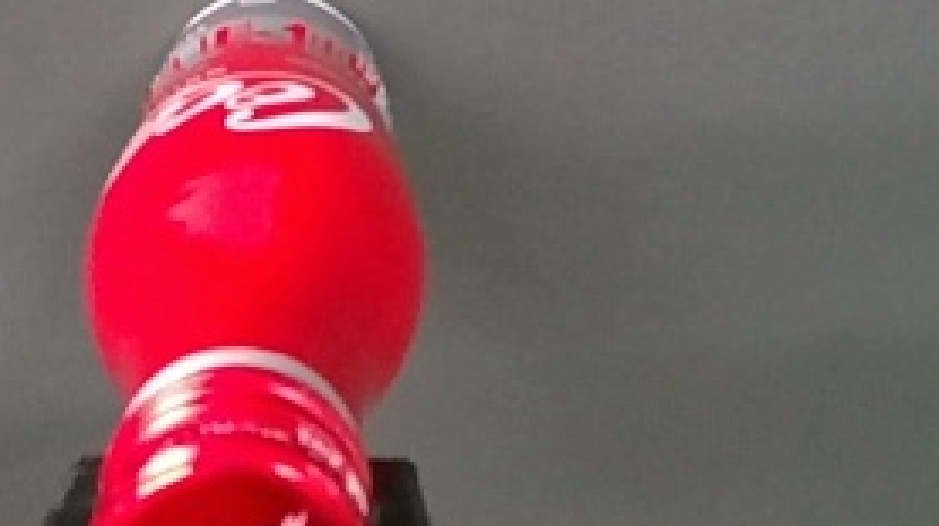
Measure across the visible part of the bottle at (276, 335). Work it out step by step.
True span: about 4.1 cm
Edge pixels: (96, 335), (411, 335)
Span in the image = 411 - 96 = 315 px
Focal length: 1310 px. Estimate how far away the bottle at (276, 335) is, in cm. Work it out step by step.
Distance from the camera = focal length * true span / span in the image = 1310 * 4.1 / 315 = 17.1 cm
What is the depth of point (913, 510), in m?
0.353
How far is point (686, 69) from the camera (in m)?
0.317
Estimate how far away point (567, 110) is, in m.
0.317
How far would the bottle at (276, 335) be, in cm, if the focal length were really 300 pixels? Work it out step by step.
Distance from the camera = focal length * true span / span in the image = 300 * 4.1 / 315 = 3.9 cm
